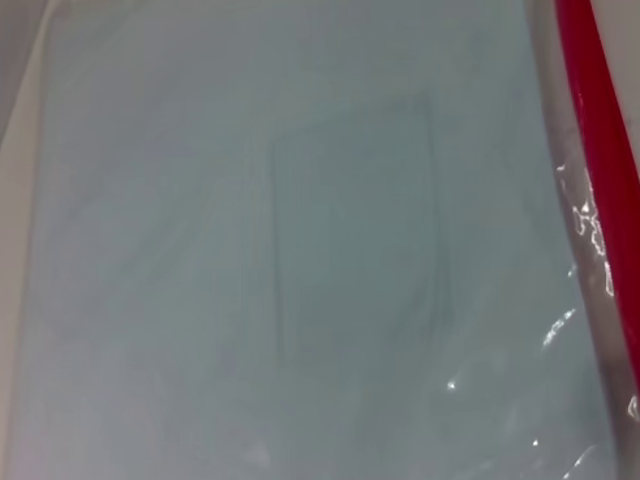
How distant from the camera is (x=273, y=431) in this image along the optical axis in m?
0.236

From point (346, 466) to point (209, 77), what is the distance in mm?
161

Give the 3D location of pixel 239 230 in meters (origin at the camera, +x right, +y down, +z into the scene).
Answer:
(-0.028, -0.003, 0.271)

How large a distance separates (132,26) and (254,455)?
7.96 inches

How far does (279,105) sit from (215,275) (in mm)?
65

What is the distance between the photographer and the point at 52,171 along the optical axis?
346mm

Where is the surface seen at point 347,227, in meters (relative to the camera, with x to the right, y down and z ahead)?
(0.008, -0.004, 0.246)

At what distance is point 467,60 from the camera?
0.806 feet

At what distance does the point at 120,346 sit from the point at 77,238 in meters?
0.059

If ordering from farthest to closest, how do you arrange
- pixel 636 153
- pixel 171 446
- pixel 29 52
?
pixel 29 52, pixel 171 446, pixel 636 153

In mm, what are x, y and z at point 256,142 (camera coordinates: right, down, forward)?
(-23, -34, 281)

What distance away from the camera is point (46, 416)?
0.290m

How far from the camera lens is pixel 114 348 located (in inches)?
11.21

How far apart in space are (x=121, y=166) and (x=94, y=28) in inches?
3.26

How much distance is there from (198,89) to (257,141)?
44mm

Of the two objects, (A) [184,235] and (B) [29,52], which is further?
(B) [29,52]

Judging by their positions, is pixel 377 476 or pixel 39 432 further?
pixel 39 432

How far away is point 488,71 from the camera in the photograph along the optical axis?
24.0 centimetres

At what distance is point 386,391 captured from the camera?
0.221 metres

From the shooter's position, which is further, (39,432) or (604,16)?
(39,432)

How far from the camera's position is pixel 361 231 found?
24.3 centimetres

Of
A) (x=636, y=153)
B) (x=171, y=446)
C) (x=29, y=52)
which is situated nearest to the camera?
(x=636, y=153)

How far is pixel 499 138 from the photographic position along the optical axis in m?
0.231
